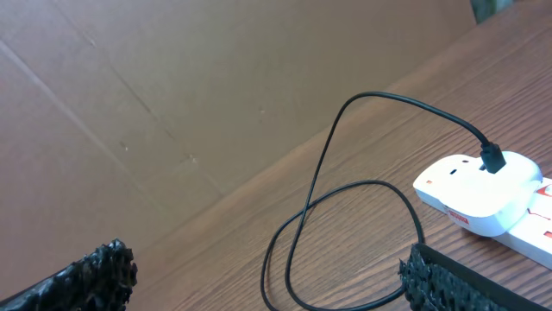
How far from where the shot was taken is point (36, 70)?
54.5 centimetres

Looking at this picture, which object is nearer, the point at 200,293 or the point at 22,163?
the point at 200,293

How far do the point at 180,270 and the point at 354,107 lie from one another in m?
0.47

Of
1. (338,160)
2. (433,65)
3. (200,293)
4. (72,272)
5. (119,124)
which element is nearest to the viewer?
(72,272)

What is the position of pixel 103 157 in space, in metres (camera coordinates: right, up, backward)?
(-0.375, -0.008, -0.615)

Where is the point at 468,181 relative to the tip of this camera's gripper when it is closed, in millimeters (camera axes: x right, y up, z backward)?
(161, 12, -134)

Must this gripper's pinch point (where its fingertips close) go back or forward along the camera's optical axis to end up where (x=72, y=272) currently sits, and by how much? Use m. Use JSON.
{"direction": "back", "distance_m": 0.025}

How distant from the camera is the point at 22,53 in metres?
0.53

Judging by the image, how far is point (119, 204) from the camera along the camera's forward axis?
65.6cm

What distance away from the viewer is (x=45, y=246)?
68.0 cm

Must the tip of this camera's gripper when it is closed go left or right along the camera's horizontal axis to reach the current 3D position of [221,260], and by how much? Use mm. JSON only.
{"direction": "left", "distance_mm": 86}

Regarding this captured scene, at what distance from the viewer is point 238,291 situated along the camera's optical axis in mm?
376

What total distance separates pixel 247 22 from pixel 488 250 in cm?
50.9

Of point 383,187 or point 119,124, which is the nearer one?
point 383,187

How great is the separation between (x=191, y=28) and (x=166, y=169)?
30.5 cm

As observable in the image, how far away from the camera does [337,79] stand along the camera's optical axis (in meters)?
0.59

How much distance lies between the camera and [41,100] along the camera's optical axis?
565mm

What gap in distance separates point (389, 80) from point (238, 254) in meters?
0.46

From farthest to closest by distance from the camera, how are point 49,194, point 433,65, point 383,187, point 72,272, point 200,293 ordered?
1. point 49,194
2. point 433,65
3. point 200,293
4. point 383,187
5. point 72,272

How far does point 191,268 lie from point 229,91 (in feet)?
1.15

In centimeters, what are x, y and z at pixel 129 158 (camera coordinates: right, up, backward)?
(-32.0, -1.0, -62.0)

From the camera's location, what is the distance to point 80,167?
619 millimetres

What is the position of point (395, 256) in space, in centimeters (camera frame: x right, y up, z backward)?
(12.2, -10.2, -27.8)

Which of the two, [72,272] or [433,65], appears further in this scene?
[433,65]

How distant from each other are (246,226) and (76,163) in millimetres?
421

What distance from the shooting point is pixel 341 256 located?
0.32 metres

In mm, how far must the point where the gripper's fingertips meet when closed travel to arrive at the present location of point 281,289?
269
